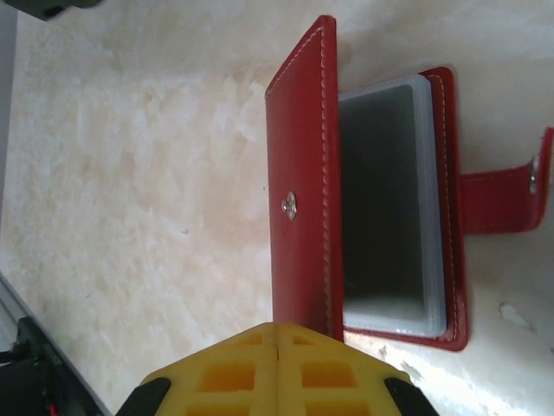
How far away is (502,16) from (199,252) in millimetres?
184

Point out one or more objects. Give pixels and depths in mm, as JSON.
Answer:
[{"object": "red folding card holder", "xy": [303, 199], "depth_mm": 106}]

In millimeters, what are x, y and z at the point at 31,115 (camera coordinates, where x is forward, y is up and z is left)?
(422, 120, 307)

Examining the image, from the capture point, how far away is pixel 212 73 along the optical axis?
20.8cm

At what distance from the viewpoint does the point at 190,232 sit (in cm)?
22.0

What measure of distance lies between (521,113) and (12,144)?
0.58 metres

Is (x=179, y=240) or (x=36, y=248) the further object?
(x=36, y=248)

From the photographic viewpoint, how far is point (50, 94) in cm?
38.2

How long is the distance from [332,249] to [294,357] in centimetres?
2.9

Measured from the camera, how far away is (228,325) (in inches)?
7.74

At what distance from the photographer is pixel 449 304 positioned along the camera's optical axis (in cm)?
12.1

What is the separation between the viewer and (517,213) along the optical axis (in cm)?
11.2

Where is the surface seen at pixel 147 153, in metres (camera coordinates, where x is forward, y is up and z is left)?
(0.253, 0.043, 0.096)

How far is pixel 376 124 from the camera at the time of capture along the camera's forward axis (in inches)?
5.22

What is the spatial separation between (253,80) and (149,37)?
0.12m

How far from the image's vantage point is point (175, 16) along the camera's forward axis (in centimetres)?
23.4

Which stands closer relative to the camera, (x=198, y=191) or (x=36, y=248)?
(x=198, y=191)

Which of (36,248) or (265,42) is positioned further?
(36,248)
